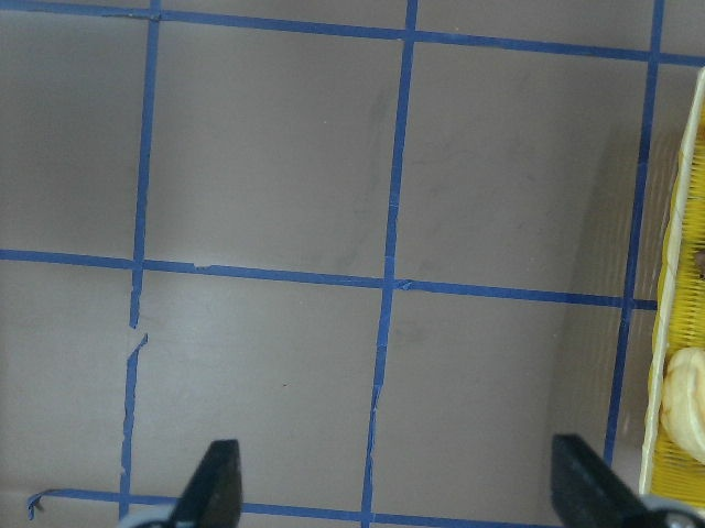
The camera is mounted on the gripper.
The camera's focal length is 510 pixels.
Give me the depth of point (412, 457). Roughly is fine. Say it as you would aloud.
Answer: Fifty-one centimetres
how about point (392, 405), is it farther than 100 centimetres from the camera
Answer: No
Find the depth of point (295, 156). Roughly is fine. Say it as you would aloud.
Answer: Forty-nine centimetres
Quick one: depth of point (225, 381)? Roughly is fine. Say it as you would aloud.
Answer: Fifty centimetres
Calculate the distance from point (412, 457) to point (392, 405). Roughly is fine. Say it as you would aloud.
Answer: Six centimetres
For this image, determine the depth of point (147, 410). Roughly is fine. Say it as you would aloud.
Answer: Fifty-one centimetres
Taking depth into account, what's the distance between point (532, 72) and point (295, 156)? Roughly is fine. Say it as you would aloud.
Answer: Twenty-four centimetres
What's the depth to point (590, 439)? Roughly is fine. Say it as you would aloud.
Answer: Fifty-one centimetres
